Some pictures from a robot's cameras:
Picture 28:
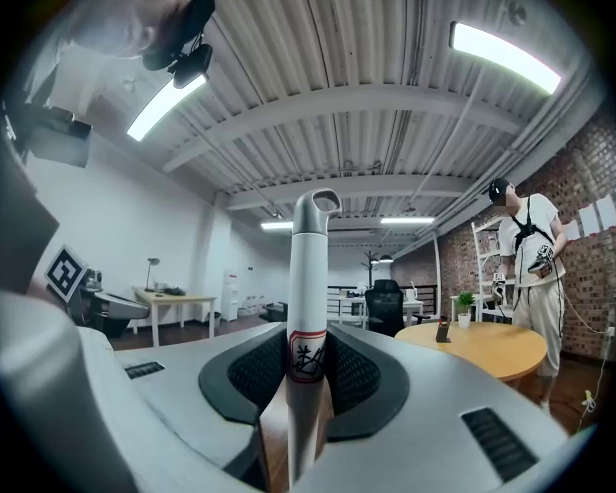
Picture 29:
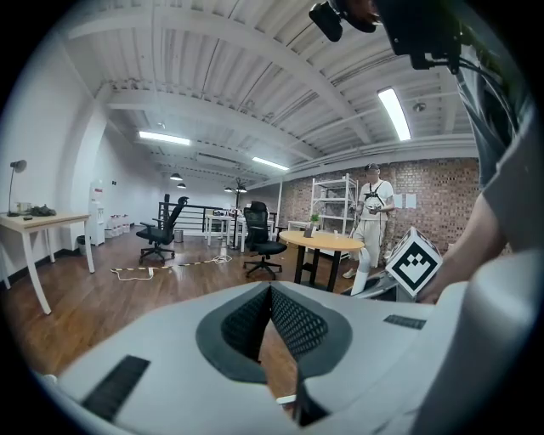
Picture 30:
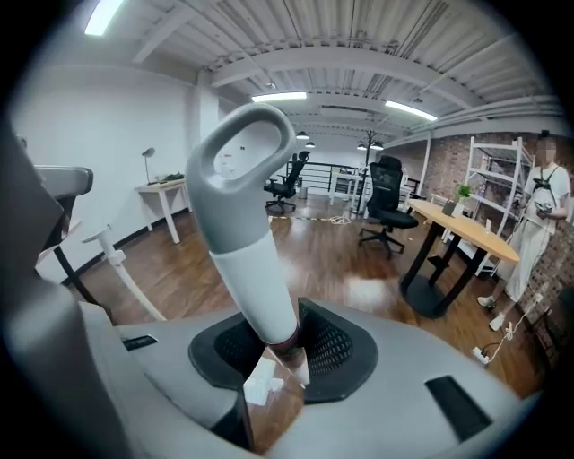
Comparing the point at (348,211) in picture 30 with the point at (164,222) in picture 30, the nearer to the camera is the point at (164,222) in picture 30.
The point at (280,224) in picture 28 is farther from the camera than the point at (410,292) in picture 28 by 1.4 metres.
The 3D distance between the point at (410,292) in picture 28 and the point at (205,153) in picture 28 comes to 4.9 metres.
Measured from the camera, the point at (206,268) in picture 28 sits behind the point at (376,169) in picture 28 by 0.5 metres.
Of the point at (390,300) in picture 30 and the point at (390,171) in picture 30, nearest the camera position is the point at (390,300) in picture 30.
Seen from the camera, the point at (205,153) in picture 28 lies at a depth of 2.3 metres.
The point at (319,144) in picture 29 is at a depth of 3.6 metres.
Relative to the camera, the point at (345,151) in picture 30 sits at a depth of 5.9 metres.
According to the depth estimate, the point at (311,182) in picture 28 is 3.1 metres from the camera.
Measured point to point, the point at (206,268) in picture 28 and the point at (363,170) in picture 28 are 4.0 metres apart.
